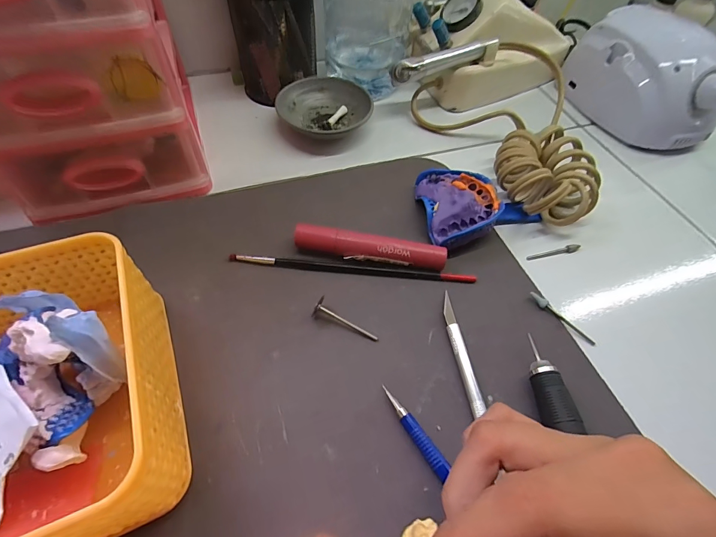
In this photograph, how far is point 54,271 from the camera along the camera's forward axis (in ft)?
0.636

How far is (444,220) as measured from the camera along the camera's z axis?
0.875 ft

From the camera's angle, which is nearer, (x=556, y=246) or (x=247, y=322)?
(x=247, y=322)

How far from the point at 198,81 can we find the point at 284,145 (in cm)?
14.4

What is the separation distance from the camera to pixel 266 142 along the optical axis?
341 millimetres

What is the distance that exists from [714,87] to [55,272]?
20.11 inches

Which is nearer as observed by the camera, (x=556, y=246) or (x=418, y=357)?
(x=418, y=357)

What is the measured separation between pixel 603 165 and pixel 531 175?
0.146 metres

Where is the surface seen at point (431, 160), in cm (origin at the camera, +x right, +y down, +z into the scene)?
(6.7, -9.8, 33.0)

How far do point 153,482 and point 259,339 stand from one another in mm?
91

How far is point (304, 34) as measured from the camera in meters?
0.341

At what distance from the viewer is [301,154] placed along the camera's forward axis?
337mm

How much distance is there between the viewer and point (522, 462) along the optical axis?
0.128 m

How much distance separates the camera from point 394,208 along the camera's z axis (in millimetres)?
292

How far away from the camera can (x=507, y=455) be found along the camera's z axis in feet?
0.425

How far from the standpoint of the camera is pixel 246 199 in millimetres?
299

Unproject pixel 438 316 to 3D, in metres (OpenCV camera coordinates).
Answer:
(0.053, 0.031, 0.236)

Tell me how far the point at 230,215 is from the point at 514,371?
23.1cm

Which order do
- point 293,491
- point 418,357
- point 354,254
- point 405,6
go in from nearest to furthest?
point 293,491 → point 418,357 → point 354,254 → point 405,6

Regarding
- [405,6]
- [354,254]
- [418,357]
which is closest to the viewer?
[418,357]

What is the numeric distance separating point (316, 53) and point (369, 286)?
269 mm

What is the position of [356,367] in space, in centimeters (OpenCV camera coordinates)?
(-0.1, 5.9, 21.6)

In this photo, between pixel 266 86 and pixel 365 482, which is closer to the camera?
pixel 365 482
